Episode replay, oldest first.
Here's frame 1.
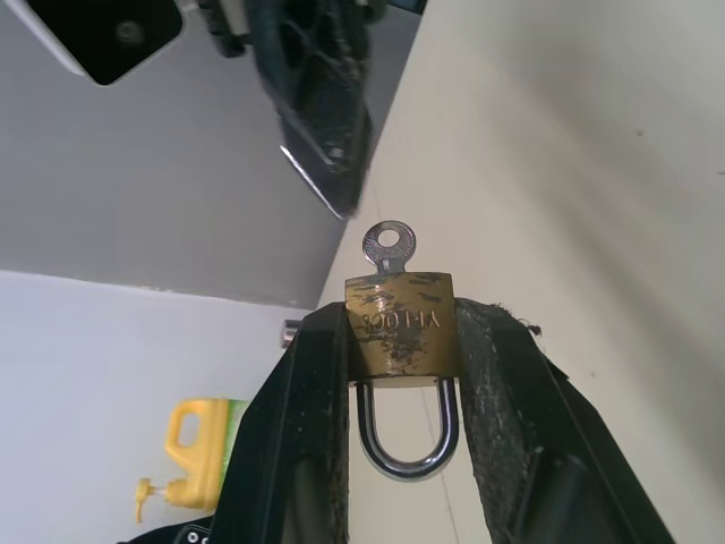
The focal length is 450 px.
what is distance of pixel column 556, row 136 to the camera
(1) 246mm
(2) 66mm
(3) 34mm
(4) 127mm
1
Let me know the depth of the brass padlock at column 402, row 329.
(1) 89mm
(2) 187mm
1
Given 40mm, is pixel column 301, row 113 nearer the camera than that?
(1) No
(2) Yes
1
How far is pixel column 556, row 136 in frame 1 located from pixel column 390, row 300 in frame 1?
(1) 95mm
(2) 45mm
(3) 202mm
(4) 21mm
3
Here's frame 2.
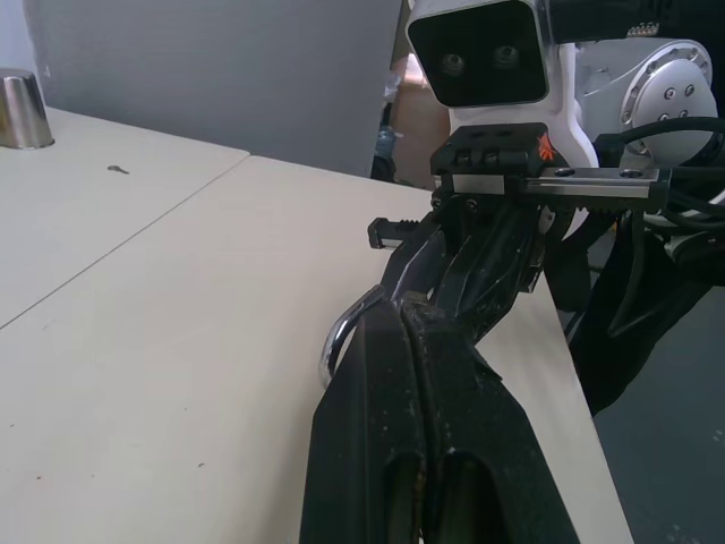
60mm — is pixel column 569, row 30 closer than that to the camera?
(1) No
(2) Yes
1
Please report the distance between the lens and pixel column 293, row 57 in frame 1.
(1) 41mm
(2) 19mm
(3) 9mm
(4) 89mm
4
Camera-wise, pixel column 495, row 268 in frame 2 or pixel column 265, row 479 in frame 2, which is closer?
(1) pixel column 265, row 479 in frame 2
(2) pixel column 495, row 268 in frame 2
2
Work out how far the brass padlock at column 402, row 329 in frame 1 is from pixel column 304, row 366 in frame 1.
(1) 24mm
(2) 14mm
1
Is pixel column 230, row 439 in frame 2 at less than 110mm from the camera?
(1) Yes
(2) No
2
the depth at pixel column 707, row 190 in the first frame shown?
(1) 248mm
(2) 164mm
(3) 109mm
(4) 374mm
2
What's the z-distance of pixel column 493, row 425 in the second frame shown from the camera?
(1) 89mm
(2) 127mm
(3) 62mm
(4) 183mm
3
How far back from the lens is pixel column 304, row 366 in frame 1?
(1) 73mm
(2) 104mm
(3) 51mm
1
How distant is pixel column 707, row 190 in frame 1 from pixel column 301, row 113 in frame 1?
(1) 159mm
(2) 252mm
1
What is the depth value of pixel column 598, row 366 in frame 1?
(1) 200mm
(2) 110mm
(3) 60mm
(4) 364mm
1
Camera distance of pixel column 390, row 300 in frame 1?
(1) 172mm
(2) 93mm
2
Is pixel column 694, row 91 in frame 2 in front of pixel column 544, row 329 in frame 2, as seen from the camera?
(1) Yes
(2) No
1
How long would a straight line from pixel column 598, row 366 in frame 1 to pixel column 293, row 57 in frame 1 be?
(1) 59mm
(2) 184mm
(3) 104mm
2
